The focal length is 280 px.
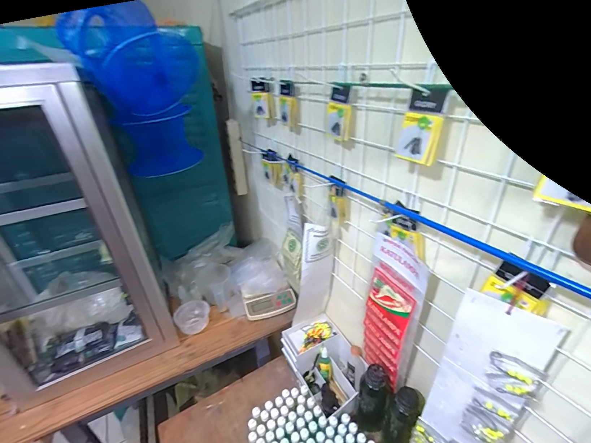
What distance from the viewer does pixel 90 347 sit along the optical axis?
0.71 m

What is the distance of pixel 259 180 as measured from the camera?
93.9cm

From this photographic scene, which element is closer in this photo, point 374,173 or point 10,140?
point 374,173

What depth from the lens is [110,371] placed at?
2.405 feet

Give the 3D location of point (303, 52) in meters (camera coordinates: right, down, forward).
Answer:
(0.016, -0.318, 0.534)

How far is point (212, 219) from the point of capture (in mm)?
1120

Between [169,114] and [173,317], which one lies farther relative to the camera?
[173,317]

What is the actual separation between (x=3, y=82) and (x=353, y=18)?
0.52 meters

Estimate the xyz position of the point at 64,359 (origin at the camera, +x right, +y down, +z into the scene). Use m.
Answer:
(-0.563, 0.337, 0.692)

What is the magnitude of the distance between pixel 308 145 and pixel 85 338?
2.385 feet

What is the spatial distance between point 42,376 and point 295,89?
0.90 meters

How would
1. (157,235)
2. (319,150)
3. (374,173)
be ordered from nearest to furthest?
(374,173) < (319,150) < (157,235)

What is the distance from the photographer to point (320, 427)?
2.094 feet

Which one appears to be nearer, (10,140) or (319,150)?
(319,150)

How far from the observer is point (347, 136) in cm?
50.4

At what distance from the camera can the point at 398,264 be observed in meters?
0.49

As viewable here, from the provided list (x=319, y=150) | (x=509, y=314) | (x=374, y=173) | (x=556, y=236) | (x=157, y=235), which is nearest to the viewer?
(x=556, y=236)

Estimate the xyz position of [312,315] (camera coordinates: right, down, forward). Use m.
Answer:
(0.050, 0.273, 0.827)

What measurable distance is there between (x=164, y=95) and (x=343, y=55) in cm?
41.4

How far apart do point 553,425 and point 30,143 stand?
3.723 ft

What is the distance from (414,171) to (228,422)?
0.72m

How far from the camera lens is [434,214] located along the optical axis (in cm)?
43.0

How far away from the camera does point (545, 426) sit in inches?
14.69
